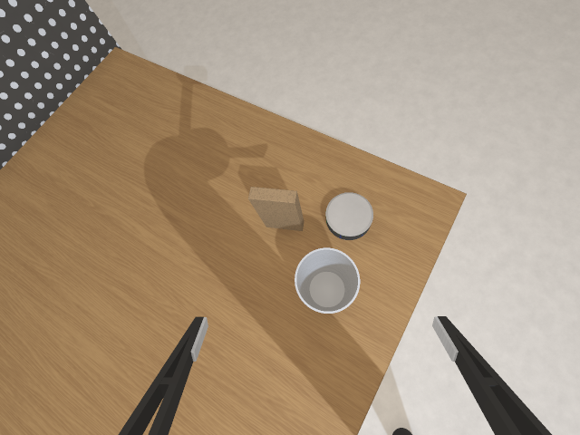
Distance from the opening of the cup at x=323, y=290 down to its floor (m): 0.125
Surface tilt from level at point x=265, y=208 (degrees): 90
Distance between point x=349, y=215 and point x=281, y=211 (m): 0.132
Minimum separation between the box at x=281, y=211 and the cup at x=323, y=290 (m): 0.073
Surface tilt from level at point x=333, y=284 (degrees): 0
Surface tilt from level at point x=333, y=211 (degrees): 0
